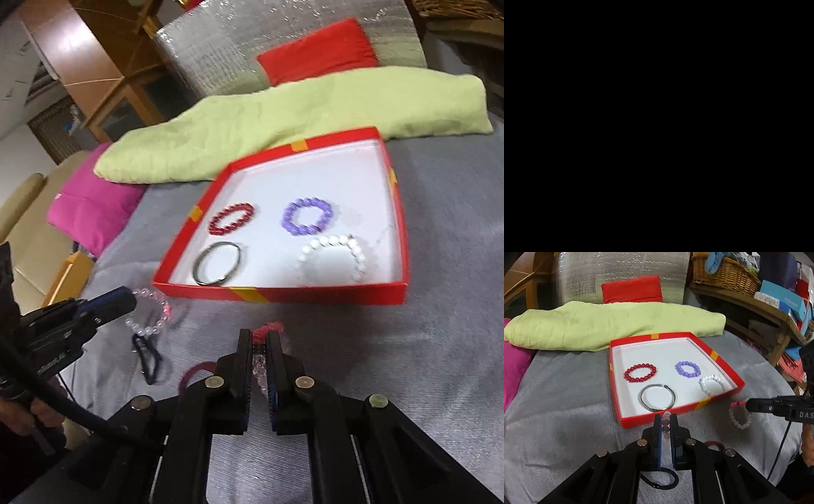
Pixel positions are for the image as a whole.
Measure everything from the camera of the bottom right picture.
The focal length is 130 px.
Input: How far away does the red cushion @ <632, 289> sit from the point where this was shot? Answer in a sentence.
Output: From where the picture was taken, the red cushion @ <632, 289> is about 707 mm away.
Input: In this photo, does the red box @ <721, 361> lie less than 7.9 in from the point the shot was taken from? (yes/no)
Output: No.
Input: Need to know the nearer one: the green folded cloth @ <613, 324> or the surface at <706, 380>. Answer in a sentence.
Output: Weighing the green folded cloth @ <613, 324> against the surface at <706, 380> for camera distance, the nearer is the surface at <706, 380>.
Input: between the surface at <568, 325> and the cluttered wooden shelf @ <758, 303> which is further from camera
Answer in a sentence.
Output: Looking at the surface at <568, 325> and the cluttered wooden shelf @ <758, 303>, the one further back is the cluttered wooden shelf @ <758, 303>.
